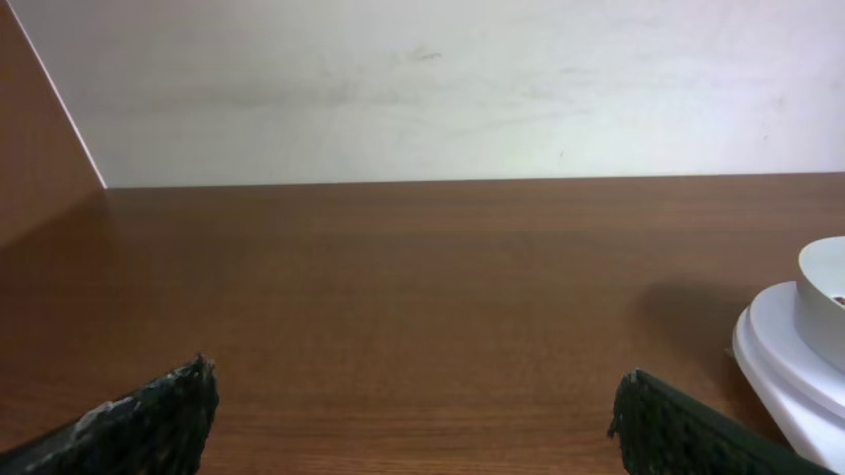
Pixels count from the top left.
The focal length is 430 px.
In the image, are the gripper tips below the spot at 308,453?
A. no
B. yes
A
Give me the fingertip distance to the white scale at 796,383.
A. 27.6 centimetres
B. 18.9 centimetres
A
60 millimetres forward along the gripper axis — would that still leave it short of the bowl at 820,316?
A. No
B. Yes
B
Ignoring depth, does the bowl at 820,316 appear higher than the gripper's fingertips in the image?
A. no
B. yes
B
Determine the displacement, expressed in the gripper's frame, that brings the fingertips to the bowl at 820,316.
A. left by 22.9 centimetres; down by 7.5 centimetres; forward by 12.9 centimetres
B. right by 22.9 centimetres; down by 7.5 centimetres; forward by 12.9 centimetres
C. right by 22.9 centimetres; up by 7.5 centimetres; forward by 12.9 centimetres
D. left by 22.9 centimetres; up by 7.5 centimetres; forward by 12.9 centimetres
B
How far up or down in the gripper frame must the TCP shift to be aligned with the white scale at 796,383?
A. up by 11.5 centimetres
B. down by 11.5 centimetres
B
